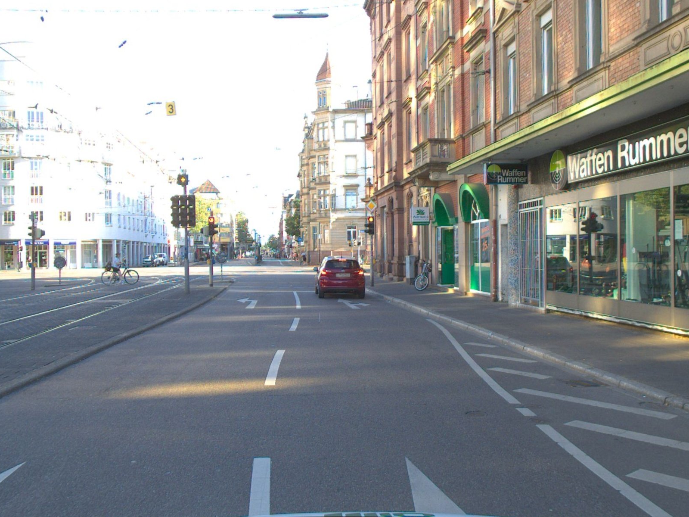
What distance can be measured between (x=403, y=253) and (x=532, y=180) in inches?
701

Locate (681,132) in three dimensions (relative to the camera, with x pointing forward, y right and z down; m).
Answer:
(10.95, 5.30, -1.89)

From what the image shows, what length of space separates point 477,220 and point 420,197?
26.2ft

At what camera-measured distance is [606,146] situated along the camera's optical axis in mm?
13159

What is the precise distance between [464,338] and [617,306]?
3005 millimetres

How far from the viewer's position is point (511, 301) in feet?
61.8

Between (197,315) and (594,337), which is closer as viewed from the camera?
(594,337)

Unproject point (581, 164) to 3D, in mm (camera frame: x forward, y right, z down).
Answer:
(14508, 4934, -1867)

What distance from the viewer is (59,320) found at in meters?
15.9

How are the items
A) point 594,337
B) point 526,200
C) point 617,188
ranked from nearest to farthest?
1. point 594,337
2. point 617,188
3. point 526,200

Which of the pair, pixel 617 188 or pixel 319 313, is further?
pixel 319 313

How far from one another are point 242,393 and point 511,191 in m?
12.7

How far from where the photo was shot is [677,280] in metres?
11.5

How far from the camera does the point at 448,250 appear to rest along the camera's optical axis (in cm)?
2812

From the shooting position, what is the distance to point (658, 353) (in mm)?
10301

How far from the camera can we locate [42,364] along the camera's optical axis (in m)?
9.24

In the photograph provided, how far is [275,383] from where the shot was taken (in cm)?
847

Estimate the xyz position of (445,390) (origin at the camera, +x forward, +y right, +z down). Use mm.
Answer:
(7994, 1162, 1451)

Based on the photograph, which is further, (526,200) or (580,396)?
(526,200)

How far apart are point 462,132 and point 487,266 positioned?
4693mm

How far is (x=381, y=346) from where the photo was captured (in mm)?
11838

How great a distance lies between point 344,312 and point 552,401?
38.9 feet

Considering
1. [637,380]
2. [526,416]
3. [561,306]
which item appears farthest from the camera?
[561,306]
